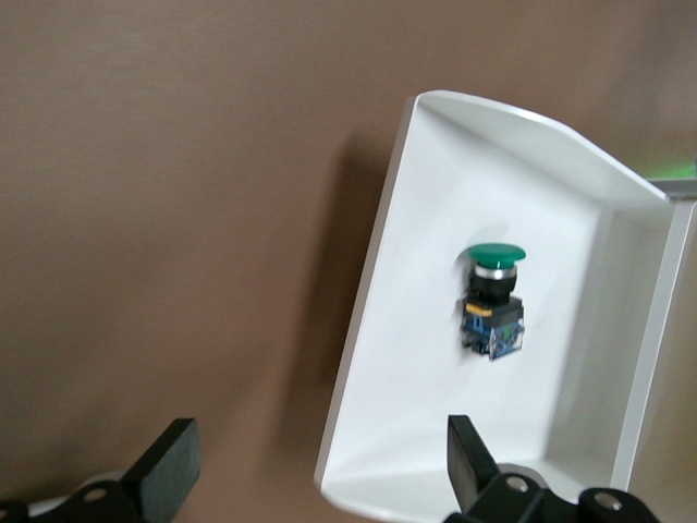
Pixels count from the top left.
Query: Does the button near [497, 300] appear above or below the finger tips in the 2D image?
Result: Above.
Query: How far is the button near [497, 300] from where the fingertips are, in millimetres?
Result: 182 mm.
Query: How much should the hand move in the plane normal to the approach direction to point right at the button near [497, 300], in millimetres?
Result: Right by 114 mm / up by 26 mm.
